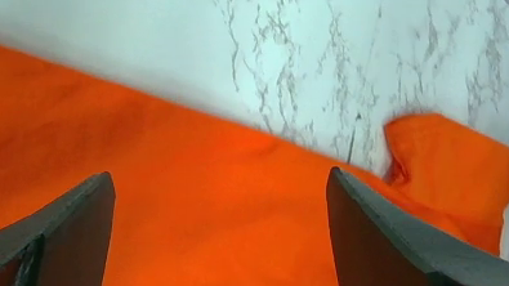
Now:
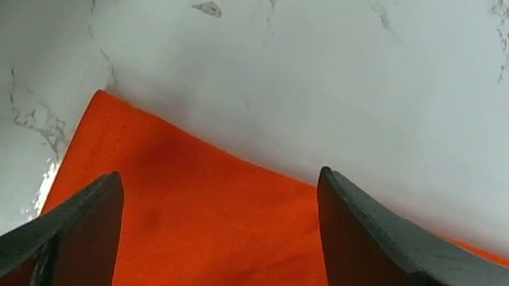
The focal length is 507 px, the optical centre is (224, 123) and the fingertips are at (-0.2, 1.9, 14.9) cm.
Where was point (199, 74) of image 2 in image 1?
out of view
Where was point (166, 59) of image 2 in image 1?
out of view
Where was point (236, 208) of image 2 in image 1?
out of view
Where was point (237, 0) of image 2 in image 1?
out of view
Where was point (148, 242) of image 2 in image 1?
out of view
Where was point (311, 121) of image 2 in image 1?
[44, 10]
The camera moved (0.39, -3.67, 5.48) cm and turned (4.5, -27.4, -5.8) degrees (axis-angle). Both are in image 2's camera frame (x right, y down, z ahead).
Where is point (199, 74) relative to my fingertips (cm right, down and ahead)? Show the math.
In image 1: out of view, so can't triangulate
Estimated depth ≈ 20.7 cm
Right of the camera = (x - centre x) * depth / focal length = (199 - 224) * 20.7 / 507 = -1.0 cm
Down from the camera = (y - centre y) * depth / focal length = (74 - 123) * 20.7 / 507 = -2.0 cm
From the fingertips = (right, down, depth) - fingertips = (-1.0, -2.0, 20.7) - (-0.2, 1.9, 14.9) = (-0.8, -3.9, 5.8) cm
Is that point where the fingertips would close? no
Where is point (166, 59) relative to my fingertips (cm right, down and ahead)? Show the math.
In image 1: out of view, so can't triangulate
Estimated depth ≈ 20.6 cm
Right of the camera = (x - centre x) * depth / focal length = (166 - 224) * 20.6 / 507 = -2.4 cm
Down from the camera = (y - centre y) * depth / focal length = (59 - 123) * 20.6 / 507 = -2.6 cm
From the fingertips = (right, down, depth) - fingertips = (-2.4, -2.6, 20.6) - (-0.2, 1.9, 14.9) = (-2.2, -4.5, 5.7) cm
Is that point where the fingertips would close? no
